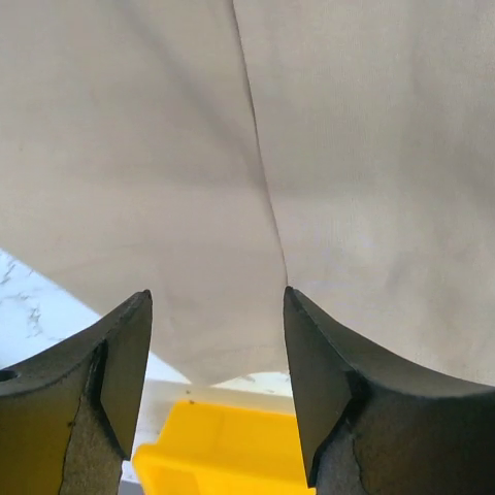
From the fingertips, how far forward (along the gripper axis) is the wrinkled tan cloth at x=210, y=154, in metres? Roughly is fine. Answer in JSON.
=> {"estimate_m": 0.10}
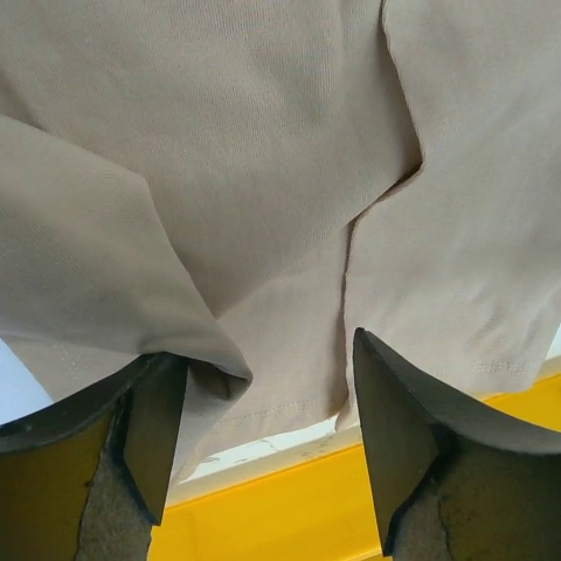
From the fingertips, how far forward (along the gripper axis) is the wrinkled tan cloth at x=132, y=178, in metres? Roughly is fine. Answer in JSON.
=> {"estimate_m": 0.02}
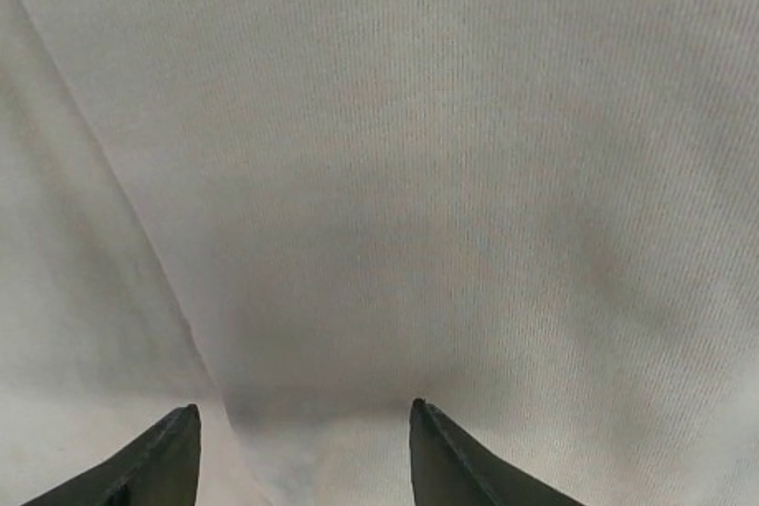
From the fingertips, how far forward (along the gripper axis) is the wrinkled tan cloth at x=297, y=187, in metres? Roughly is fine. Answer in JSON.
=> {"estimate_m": 0.02}
